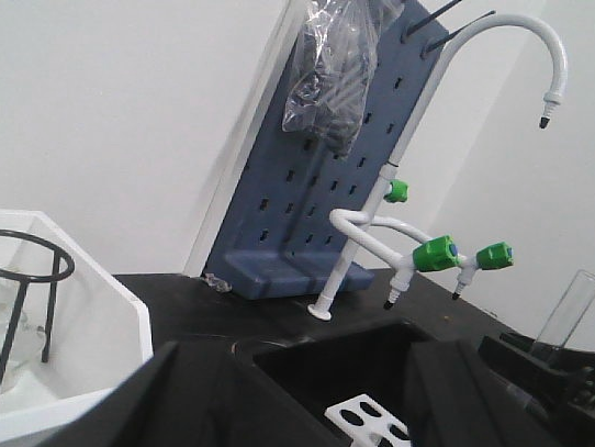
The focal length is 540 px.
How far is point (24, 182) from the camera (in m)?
0.590
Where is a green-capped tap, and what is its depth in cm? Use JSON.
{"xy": [436, 255], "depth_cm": 67.0}
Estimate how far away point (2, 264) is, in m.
0.530
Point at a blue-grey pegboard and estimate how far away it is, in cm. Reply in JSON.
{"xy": [278, 246], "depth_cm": 95.3}
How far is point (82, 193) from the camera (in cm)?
64.9
